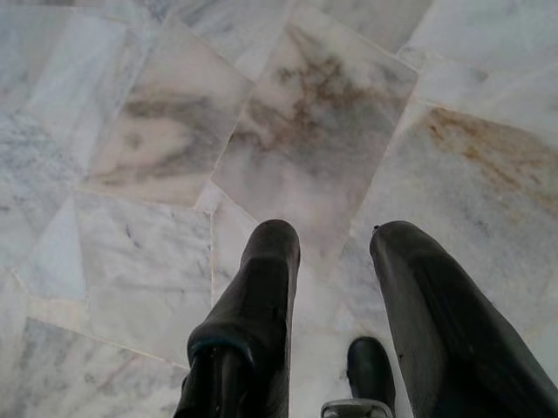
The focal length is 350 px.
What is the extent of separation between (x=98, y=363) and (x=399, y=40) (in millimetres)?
932

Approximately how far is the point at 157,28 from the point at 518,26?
80.7 cm

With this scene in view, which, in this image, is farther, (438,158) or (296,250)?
(438,158)

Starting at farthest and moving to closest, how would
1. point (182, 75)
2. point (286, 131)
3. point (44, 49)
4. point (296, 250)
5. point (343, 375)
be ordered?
point (44, 49) → point (182, 75) → point (286, 131) → point (343, 375) → point (296, 250)

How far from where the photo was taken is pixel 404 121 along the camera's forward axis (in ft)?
2.23

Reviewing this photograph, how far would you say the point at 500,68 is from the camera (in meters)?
0.66

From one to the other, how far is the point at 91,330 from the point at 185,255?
0.28 metres

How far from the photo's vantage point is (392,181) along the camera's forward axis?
66.4 cm

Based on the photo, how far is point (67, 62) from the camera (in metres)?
0.96

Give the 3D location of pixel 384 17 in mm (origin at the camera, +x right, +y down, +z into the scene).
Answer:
(225, -394, 726)

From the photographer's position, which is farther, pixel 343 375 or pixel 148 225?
pixel 148 225

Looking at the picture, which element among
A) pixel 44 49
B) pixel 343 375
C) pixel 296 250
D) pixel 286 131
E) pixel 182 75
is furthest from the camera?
pixel 44 49

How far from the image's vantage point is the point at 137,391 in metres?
0.72

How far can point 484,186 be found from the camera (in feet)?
2.07

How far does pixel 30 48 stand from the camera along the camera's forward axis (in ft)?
3.31

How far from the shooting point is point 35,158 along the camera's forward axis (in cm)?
93.0

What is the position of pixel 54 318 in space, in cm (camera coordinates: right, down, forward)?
(-51.9, 26.1, 81.7)

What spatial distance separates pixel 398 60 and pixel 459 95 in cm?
13.9

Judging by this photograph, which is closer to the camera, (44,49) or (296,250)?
(296,250)

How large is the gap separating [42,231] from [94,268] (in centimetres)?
19.9

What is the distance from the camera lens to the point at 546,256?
59.0 cm

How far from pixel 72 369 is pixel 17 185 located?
1.664 feet

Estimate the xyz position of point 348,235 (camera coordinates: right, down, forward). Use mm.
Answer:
(134, 55, 663)
